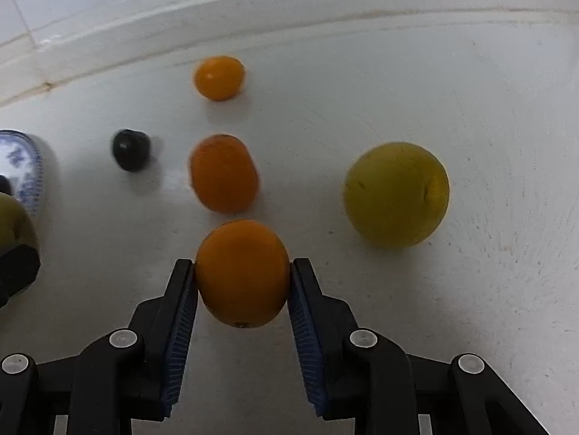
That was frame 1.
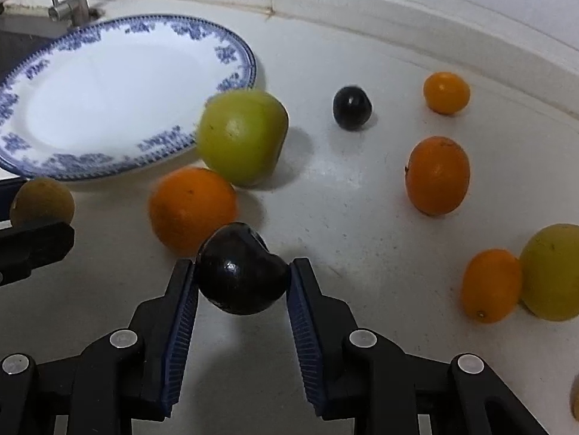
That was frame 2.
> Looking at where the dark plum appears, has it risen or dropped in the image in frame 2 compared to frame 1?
dropped
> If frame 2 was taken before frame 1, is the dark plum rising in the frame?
yes
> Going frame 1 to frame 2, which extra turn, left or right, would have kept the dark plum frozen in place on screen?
right
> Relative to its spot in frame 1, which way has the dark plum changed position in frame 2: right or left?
right
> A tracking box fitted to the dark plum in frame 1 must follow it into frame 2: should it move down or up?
down
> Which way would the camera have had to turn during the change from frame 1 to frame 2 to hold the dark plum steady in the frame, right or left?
right
